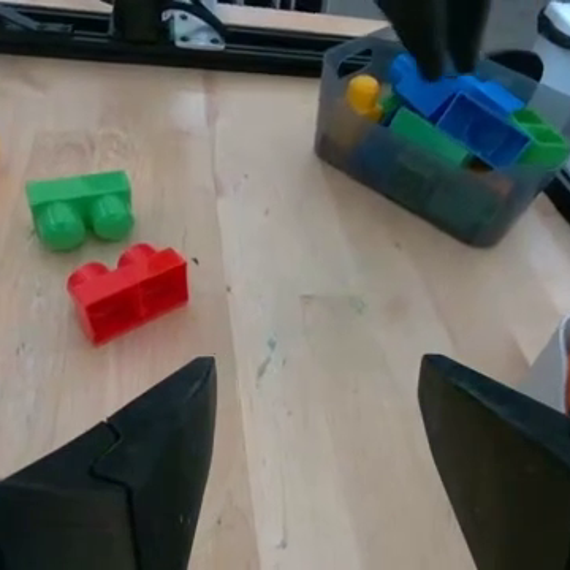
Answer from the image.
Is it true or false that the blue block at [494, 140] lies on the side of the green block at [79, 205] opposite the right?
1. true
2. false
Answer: 2.
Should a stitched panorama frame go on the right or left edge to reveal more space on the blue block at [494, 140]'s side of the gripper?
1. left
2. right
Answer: 2.
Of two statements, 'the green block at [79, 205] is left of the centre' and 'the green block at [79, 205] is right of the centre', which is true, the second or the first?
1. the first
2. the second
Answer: 1.
